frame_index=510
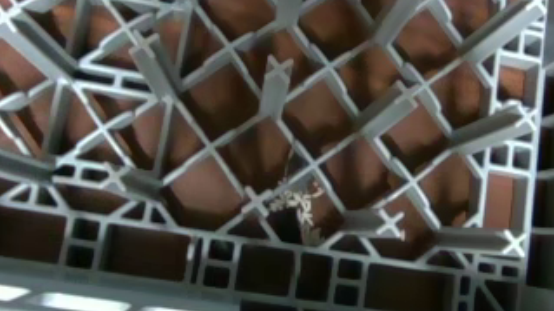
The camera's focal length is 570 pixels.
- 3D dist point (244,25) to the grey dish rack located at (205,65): 3.5 cm
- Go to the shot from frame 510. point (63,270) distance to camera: 28.7 cm
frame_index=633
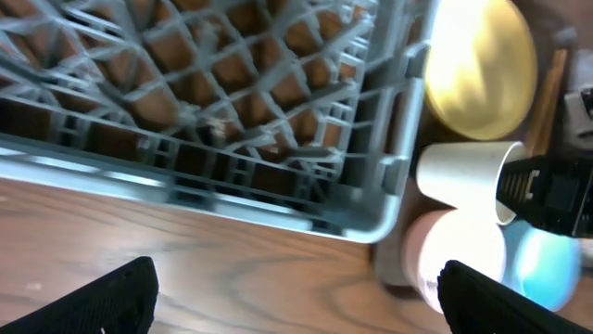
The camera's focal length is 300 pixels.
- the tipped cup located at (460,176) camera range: 30.0 cm
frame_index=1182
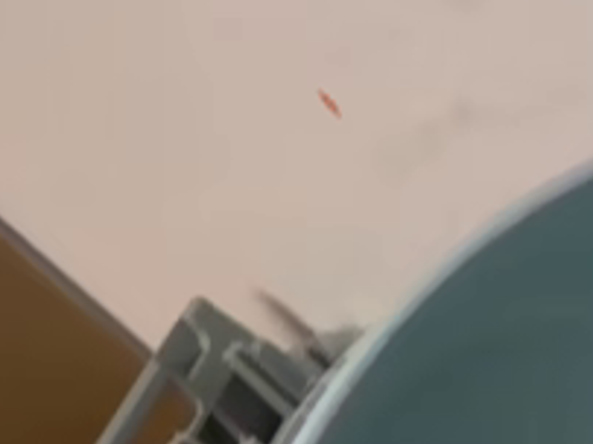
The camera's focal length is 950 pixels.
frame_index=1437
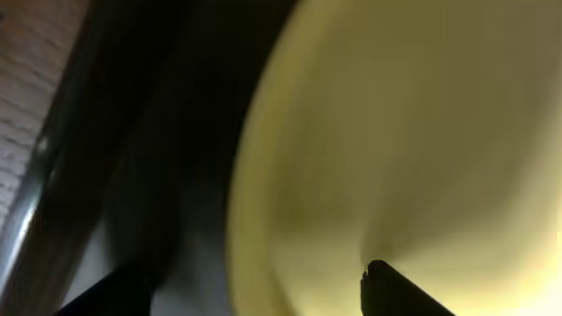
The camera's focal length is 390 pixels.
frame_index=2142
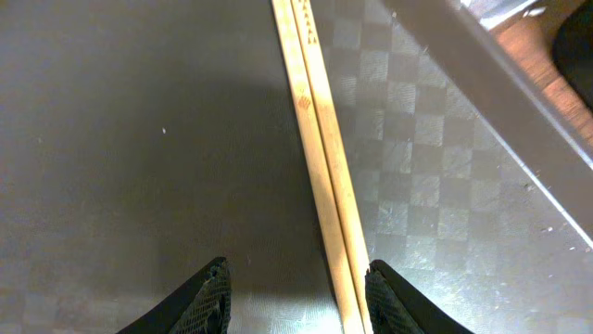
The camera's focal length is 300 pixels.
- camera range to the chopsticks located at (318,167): 12.2 cm
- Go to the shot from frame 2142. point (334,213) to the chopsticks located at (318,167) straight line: 1.9 cm
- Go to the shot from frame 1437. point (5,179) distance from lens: 8.3 cm
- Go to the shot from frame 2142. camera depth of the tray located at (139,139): 12.6 cm
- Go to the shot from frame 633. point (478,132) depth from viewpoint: 38.2 cm
